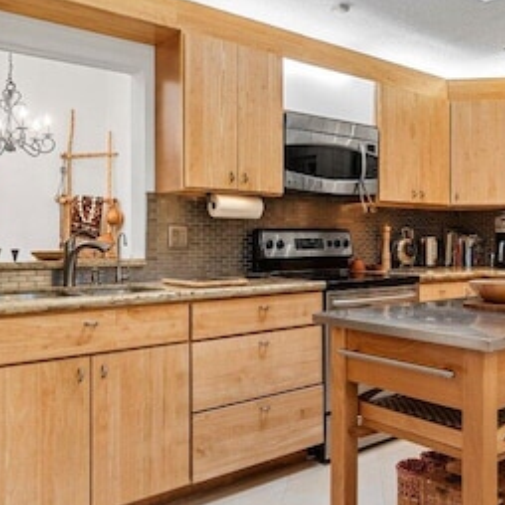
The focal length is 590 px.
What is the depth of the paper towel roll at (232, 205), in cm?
333.2
